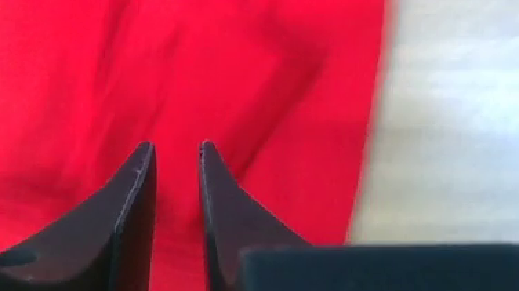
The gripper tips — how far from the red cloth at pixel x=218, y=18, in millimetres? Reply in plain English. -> The red cloth lies roughly 111 millimeters from the fingertips.
